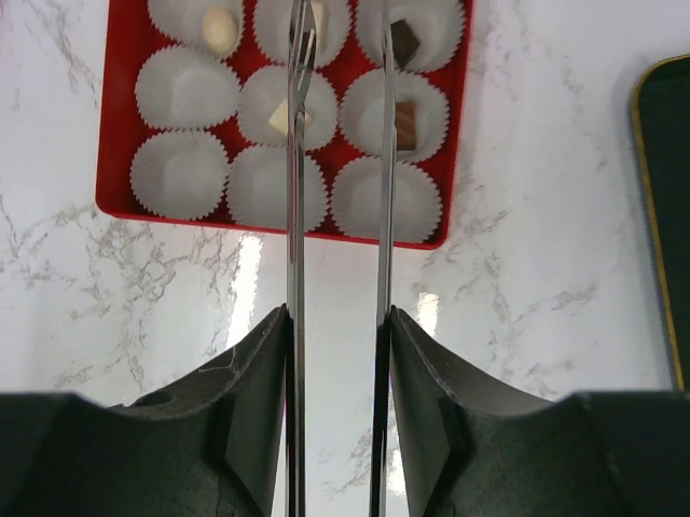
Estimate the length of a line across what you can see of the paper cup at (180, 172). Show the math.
True size ≈ 6.7 cm
Edge pixels: (180, 131), (180, 219)
Size in pixels = 219 - 131 = 88 px
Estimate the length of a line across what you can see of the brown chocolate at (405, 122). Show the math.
True size ≈ 3.7 cm
Edge pixels: (405, 101), (405, 150)
Size in pixels = 150 - 101 = 49 px
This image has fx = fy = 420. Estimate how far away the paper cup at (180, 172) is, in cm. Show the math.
Depth = focal length · true size / size in pixels = 420 · 6.7 / 88 = 32.0 cm
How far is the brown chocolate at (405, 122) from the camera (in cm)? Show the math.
Depth = focal length · true size / size in pixels = 420 · 3.7 / 49 = 31.7 cm
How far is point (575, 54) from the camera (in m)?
0.326
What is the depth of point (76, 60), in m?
0.352
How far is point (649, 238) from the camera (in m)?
0.328
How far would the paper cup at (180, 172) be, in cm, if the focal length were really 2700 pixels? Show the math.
Depth = focal length · true size / size in pixels = 2700 · 6.7 / 88 = 205.6 cm
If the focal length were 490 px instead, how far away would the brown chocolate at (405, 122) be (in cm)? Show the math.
Depth = focal length · true size / size in pixels = 490 · 3.7 / 49 = 37.0 cm
